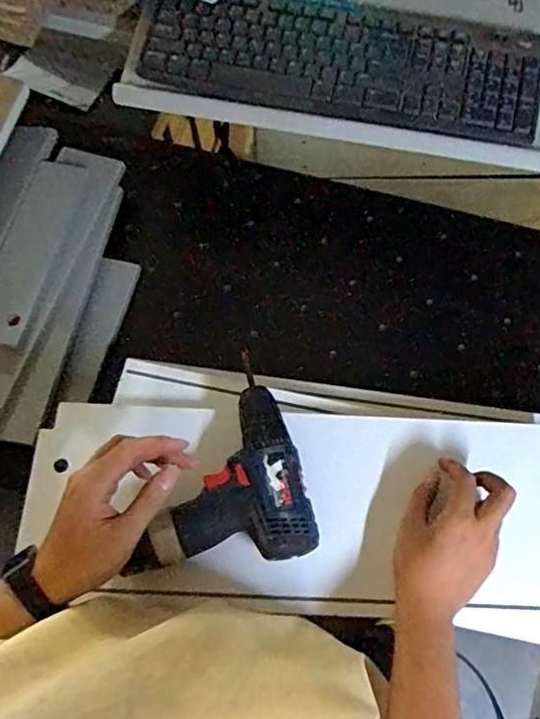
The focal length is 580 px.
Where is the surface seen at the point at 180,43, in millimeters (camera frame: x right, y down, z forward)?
(-96, -346, 656)

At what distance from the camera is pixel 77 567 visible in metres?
0.461

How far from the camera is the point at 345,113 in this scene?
24.59 inches

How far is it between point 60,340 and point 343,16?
0.480 metres

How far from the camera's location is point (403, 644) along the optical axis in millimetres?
473

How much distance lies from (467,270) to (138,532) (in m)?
0.506

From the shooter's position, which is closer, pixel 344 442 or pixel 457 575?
pixel 457 575

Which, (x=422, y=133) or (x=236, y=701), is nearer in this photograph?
(x=236, y=701)

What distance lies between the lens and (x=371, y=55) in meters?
0.631

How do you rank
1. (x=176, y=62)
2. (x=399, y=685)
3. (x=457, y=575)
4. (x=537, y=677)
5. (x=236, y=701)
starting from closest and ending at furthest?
1. (x=236, y=701)
2. (x=399, y=685)
3. (x=457, y=575)
4. (x=176, y=62)
5. (x=537, y=677)

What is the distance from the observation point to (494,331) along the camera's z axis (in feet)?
2.329

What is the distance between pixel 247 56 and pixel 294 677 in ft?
2.001

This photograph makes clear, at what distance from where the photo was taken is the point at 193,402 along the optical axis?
632 millimetres

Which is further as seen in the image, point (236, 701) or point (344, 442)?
point (344, 442)

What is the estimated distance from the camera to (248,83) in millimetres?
637

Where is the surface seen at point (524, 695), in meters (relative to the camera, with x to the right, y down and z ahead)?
(0.596, 0.788, 1.281)

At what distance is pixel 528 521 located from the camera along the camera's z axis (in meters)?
0.560

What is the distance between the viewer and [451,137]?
1.995ft

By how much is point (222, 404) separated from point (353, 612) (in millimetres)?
249

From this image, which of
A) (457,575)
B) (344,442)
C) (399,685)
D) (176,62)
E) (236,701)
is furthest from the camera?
(176,62)

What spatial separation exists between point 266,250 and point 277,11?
0.267m

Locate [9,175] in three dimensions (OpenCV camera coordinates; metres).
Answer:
(-0.299, -0.212, 0.707)

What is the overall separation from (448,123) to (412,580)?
464mm
